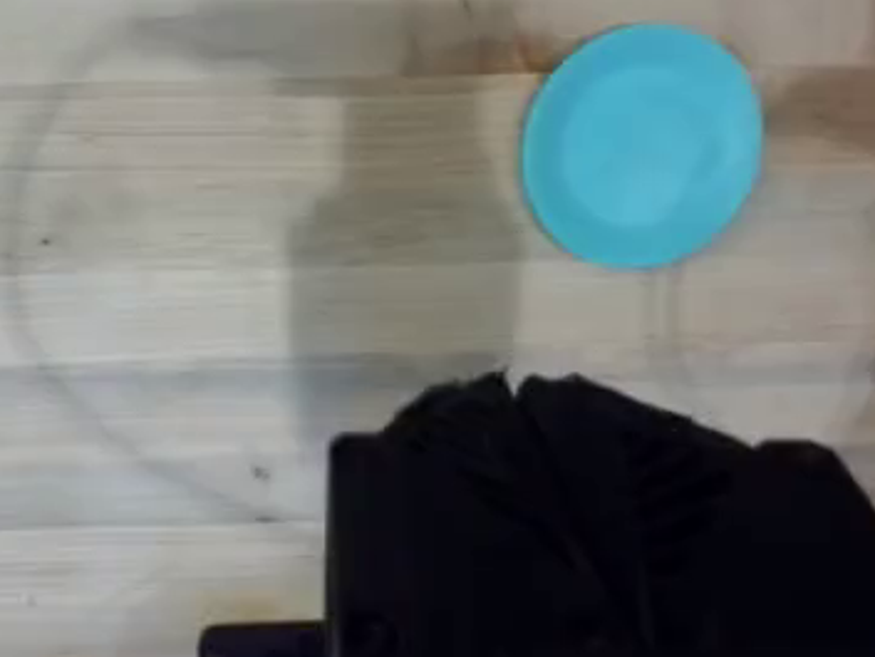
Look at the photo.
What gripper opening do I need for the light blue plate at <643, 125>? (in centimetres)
It measures about 11.4 cm.
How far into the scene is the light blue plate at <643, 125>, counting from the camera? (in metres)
0.433 m, roughly.
